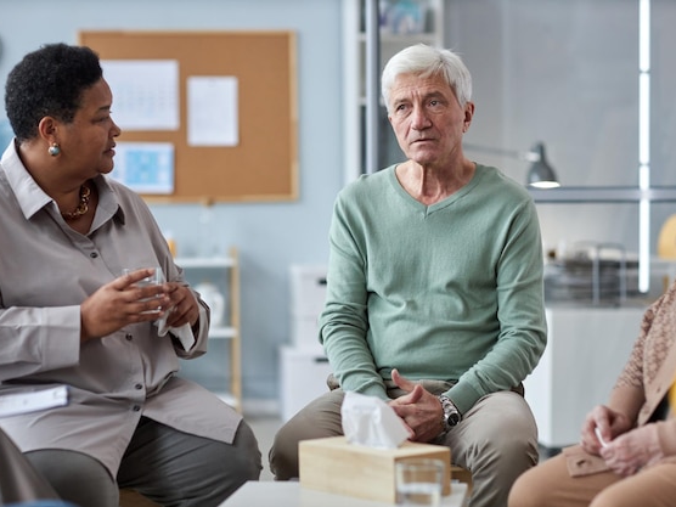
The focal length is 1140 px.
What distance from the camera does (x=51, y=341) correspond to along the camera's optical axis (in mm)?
2196

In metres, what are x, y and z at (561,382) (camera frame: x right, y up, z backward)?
(0.86, -0.50, -4.38)

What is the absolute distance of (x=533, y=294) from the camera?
8.30ft

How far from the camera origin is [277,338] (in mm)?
5873

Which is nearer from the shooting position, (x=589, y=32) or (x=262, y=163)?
(x=589, y=32)

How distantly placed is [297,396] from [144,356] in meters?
3.00

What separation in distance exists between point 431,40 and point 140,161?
1572mm

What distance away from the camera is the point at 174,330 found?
2.46 m

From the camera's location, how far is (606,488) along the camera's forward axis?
202cm

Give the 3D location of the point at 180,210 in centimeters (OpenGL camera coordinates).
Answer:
(-80, 22, -578)

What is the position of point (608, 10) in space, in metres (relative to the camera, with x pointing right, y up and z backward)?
(1.16, 1.04, -4.86)

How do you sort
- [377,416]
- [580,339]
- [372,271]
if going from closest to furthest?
[377,416] < [372,271] < [580,339]

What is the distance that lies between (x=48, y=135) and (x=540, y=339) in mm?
1148

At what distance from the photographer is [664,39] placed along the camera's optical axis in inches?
193

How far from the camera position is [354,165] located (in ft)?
18.1

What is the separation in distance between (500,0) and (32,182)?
3110 millimetres

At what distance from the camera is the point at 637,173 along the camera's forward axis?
4790 mm

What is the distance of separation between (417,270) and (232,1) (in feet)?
11.4

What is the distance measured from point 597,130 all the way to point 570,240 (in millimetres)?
502

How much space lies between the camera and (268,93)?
5764 millimetres

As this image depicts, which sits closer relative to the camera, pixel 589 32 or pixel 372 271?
pixel 372 271

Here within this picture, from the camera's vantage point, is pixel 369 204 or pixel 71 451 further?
pixel 369 204

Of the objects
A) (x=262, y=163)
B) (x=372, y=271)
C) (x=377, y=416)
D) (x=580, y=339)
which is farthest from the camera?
(x=262, y=163)
